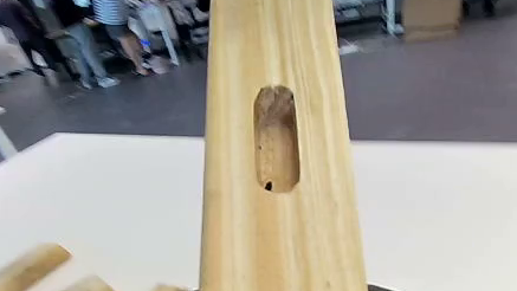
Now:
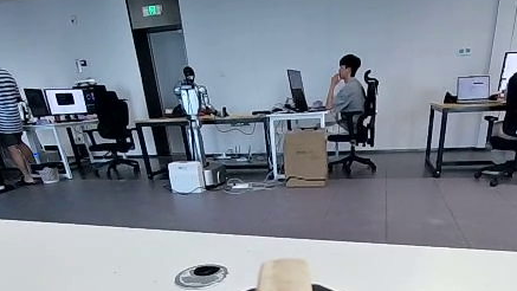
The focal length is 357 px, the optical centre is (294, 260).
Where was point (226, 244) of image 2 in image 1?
hidden
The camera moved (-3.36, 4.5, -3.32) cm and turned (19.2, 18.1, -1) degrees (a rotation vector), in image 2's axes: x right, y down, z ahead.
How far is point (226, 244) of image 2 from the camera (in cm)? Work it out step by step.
Match in image 1: hidden, so can't triangulate
Depth by eye ≈ 40.7 cm
